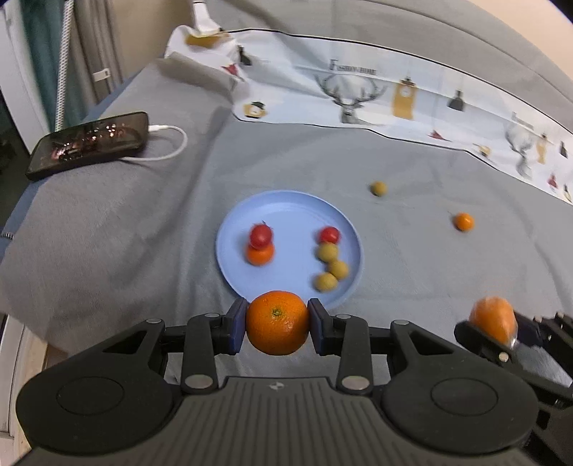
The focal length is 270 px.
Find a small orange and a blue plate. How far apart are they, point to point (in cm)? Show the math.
Small orange: at (464, 222), depth ~ 41.2 cm
Blue plate: at (287, 212), depth ~ 40.1 cm
Gap in the image plane ~ 33.5 cm
Depth gap = 41.2 - 40.1 = 1.1 cm
Straight-line distance = sqrt(gap in the image plane**2 + depth gap**2) = sqrt(33.5**2 + 1.1**2) = 33.5 cm
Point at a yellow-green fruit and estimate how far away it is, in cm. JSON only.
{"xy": [378, 188], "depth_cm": 45.1}
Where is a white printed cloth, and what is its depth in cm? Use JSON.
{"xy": [394, 97], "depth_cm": 58.5}
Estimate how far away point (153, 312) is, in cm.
25.3
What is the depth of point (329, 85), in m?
0.58
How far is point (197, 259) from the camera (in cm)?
35.0
